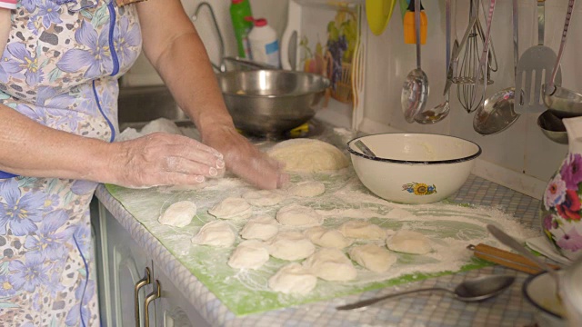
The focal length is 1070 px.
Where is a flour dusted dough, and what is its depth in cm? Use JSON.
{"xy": [308, 155], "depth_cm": 186.6}
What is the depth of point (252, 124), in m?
2.058
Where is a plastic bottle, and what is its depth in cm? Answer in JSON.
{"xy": [265, 44], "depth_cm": 242.8}
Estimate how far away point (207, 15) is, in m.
2.485
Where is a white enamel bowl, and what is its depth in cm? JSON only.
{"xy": [414, 165], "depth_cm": 160.8}
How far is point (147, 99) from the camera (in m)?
2.407
